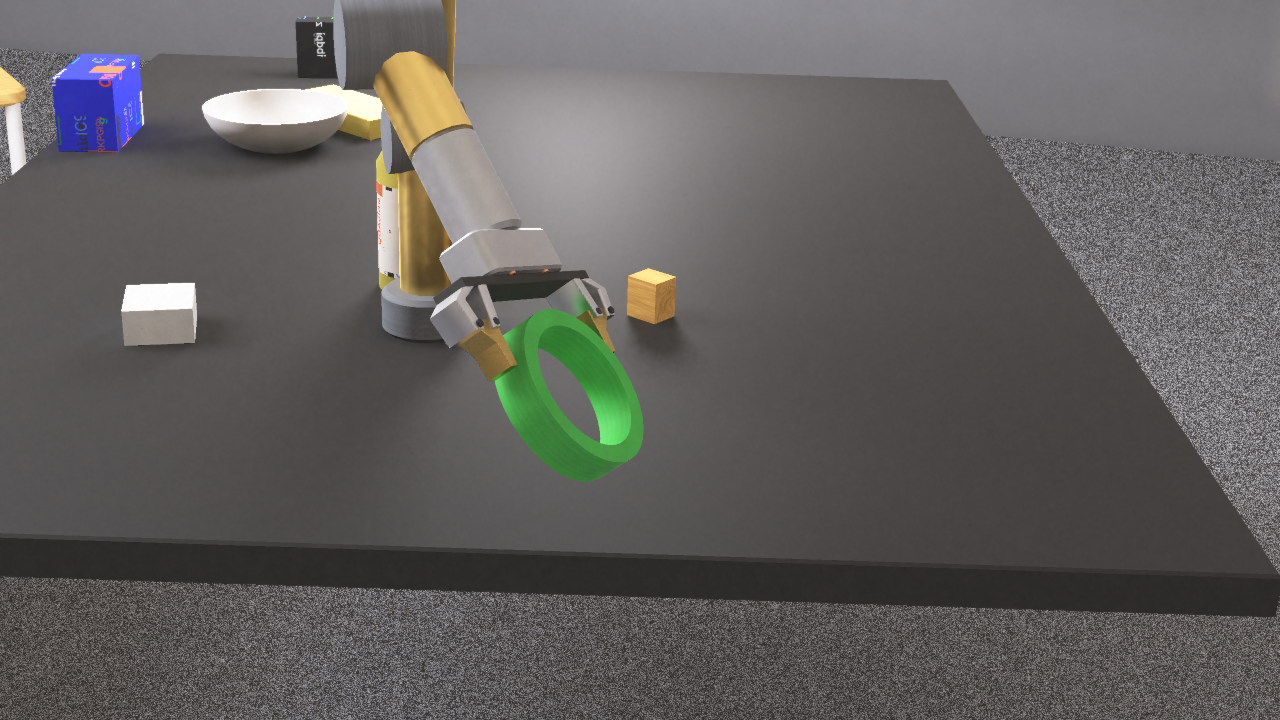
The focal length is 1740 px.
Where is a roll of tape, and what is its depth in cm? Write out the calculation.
Position in the image: (544, 413)
Edge pixels: (520, 324), (615, 467)
Apparent span = sqrt((615 - 520)**2 + (467 - 324)**2) = 172 px
Physical span ~ 9.4 cm
Distance from the camera = focal length * physical span / apparent span = 1740 * 9.4 / 172 = 95.1 cm
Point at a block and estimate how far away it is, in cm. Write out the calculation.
Position in the image: (159, 314)
Edge pixels: (122, 315), (196, 312)
Apparent span = sqrt((196 - 122)**2 + (315 - 312)**2) = 74 px
Physical span ~ 5.5 cm
Distance from the camera = focal length * physical span / apparent span = 1740 * 5.5 / 74 = 129.3 cm
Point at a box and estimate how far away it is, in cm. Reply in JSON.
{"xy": [98, 103], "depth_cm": 180.1}
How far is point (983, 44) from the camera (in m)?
4.90
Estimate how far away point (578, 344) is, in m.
1.00
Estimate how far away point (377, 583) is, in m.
1.06
